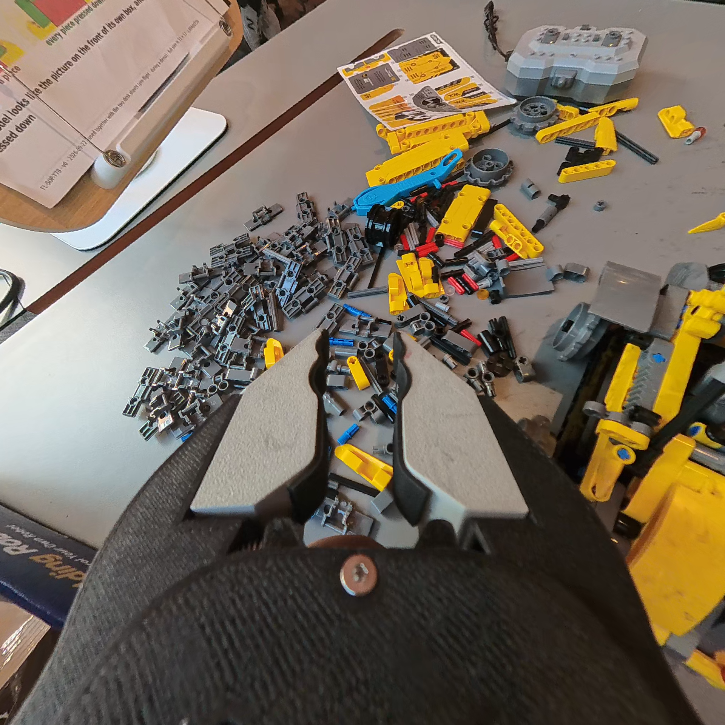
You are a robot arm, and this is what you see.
Q1. Give me the depth of the short yellow connector at (359, 372). Tell me briefly.
A1. Around 20.4 cm.

Q2. Give me the depth of the grey battery box at (576, 59). Tell me briefly.
A2. Around 25.9 cm.

Q3. Give me the depth of the sticker sheet at (423, 78). Tell me briefly.
A3. Around 33.9 cm.

Q4. Give me the depth of the stand carrying printed paper at (78, 98). Tell me briefly.
A4. Around 22.0 cm.

